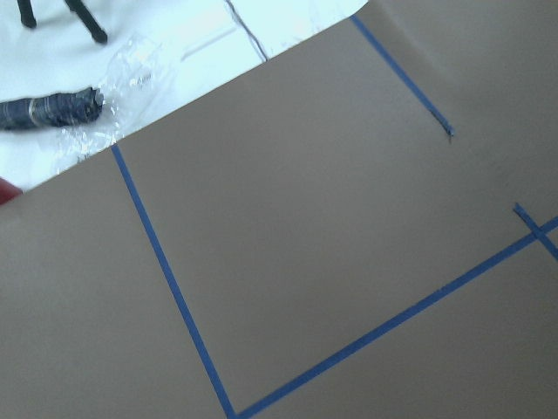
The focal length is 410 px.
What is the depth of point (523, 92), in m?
0.54
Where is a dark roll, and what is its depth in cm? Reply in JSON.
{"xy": [48, 108], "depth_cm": 70.8}
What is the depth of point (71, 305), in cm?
50.8
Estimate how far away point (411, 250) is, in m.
0.48
